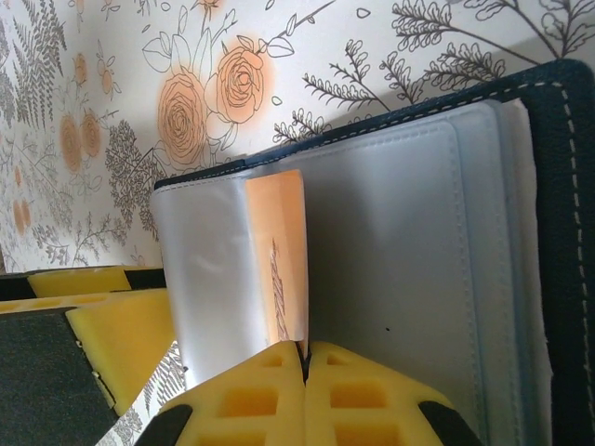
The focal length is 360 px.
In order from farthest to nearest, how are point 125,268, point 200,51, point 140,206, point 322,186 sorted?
point 140,206, point 125,268, point 200,51, point 322,186

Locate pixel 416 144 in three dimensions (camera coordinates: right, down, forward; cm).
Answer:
(2.5, -1.7, 7.9)

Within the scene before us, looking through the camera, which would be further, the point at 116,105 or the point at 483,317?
the point at 116,105

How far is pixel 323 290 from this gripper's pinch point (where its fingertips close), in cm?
2.1

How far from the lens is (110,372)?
0.107 metres

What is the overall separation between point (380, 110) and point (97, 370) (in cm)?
10.9

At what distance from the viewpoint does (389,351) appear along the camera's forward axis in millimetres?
94

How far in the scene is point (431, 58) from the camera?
0.085 m

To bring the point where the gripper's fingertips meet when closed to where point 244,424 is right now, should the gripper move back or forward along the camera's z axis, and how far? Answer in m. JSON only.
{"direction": "back", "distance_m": 0.035}

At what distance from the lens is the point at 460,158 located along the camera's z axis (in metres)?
0.073

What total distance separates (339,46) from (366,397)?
8.9 centimetres

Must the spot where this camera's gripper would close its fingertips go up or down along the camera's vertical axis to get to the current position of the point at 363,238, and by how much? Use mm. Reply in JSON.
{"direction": "up", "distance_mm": 32}

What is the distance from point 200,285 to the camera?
15.0 cm

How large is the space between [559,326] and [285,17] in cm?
10.8

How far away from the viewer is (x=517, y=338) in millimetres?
71

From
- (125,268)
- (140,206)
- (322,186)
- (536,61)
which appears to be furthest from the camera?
(140,206)

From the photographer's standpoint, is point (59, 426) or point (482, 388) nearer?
point (482, 388)

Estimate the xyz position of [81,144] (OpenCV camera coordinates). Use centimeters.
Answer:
(-14.7, -5.2, 24.1)

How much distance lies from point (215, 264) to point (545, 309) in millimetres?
109

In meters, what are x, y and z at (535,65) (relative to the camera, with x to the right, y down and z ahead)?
(0.047, -0.032, 0.072)

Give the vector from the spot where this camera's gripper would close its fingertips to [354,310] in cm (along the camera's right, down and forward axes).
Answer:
(1.4, -1.1, 0.6)

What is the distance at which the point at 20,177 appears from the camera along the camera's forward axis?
36.5cm

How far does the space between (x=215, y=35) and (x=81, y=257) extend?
0.221m

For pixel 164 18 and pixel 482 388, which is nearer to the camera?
pixel 482 388

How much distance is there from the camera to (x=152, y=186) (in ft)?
0.606

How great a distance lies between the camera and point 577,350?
66mm

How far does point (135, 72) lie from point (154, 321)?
0.408ft
